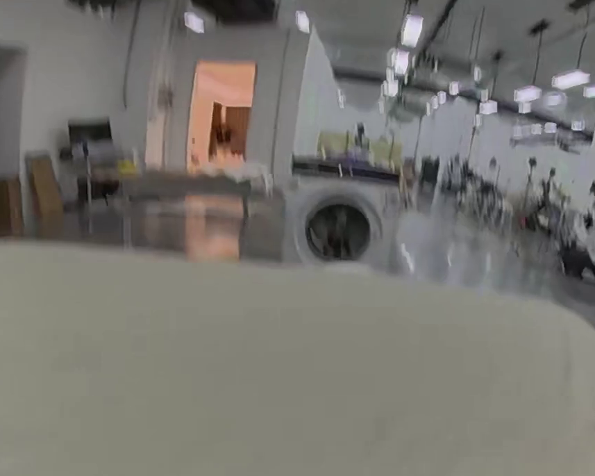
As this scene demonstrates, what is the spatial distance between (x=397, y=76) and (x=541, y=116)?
3.054 meters

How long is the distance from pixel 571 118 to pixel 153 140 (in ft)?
26.068

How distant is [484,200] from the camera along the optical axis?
7467 millimetres

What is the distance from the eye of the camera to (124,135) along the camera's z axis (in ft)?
20.977

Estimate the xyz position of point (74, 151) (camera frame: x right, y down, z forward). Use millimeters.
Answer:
(-3379, -1477, 5514)

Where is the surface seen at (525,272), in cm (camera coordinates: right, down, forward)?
(247.5, 27.2, 384.1)

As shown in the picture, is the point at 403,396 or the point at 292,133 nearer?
the point at 403,396

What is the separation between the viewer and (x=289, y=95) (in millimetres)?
6732

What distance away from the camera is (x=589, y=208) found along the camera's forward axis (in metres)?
3.983

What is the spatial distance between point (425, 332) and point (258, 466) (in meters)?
0.446

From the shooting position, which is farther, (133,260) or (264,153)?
(264,153)

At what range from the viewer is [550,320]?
827mm

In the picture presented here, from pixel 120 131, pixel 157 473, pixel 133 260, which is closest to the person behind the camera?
pixel 157 473

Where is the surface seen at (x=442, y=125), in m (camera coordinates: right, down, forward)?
(2.707, -2.348, 7.401)

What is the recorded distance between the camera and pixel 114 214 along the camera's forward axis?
5.184 meters

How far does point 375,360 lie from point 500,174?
7.952 m

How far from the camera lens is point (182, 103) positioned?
22.693 ft

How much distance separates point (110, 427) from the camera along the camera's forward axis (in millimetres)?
398

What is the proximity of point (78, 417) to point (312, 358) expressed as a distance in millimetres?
341

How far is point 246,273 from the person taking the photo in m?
0.967

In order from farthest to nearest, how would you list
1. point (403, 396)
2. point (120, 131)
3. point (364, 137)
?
point (364, 137) → point (120, 131) → point (403, 396)

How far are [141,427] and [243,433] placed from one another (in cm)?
12.2
